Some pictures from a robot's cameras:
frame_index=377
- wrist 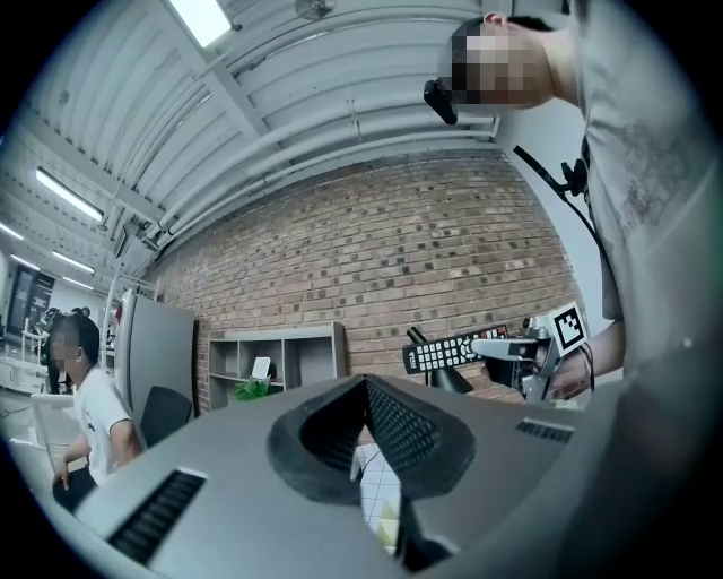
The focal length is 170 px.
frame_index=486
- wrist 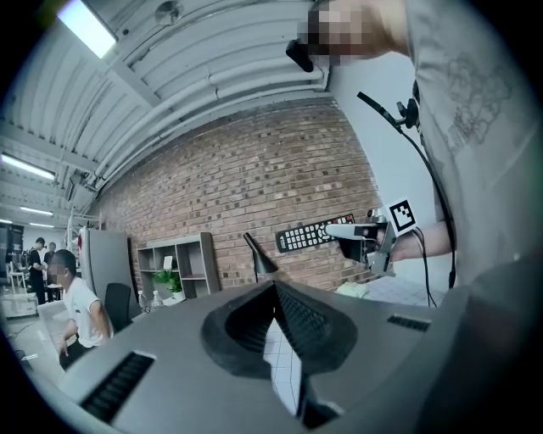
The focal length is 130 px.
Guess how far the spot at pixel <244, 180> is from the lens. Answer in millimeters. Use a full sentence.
The scene depth at the spot at pixel <244, 180> is 993 mm.
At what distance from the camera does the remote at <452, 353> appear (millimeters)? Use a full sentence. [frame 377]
Relative to the camera, the remote at <452, 353> sits at a depth of 249 mm.
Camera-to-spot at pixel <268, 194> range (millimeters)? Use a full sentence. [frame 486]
Along the camera's viewing axis, the spot at pixel <268, 194> is 955 mm out.
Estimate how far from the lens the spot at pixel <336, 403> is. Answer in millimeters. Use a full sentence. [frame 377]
Looking through the camera, the spot at pixel <336, 403> is about 78 mm away.
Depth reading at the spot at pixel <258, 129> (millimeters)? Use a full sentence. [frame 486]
By my estimate, the spot at pixel <258, 129> is 1051 mm from the camera.
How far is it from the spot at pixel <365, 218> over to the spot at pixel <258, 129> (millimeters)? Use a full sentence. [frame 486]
The Euclidean distance from the spot at pixel <365, 218> to the spot at pixel <258, 129> measures 1192 mm.
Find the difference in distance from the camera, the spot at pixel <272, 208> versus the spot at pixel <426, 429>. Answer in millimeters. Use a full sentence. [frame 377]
Along the optical axis, the spot at pixel <272, 208> is offset behind the spot at pixel <426, 429> by 1181 mm.
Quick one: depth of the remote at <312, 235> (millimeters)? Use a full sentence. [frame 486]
The remote at <312, 235> lies at roughly 268 mm from the camera.
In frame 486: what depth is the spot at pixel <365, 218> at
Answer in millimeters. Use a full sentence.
The camera is separated from the spot at pixel <365, 218> by 843 mm.
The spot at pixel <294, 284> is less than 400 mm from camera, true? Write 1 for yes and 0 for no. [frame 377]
0
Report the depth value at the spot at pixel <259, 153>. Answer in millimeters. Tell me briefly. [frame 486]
The depth of the spot at pixel <259, 153> is 1012 mm.
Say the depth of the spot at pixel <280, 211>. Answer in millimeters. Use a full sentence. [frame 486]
The range from the camera to the spot at pixel <280, 211> is 927 mm.
